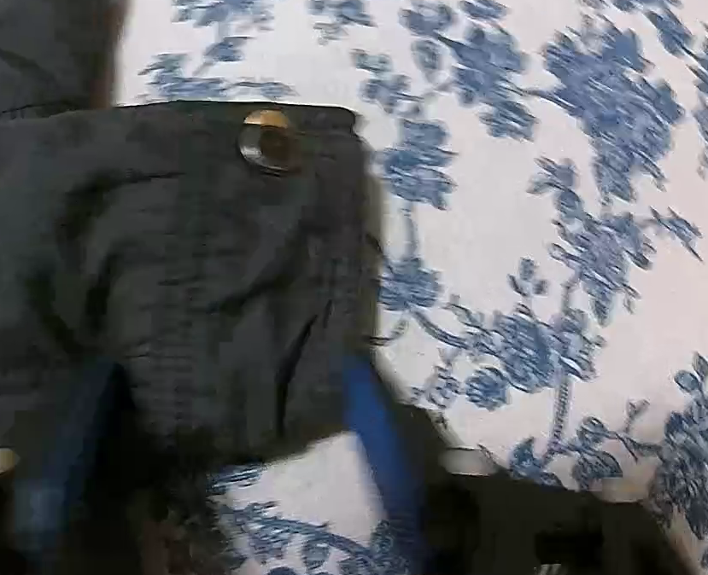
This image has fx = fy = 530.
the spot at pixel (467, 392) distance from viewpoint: 0.144 meters
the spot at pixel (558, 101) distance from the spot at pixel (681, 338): 0.093 meters
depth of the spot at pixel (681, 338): 0.148 meters
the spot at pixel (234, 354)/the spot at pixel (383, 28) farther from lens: the spot at pixel (383, 28)
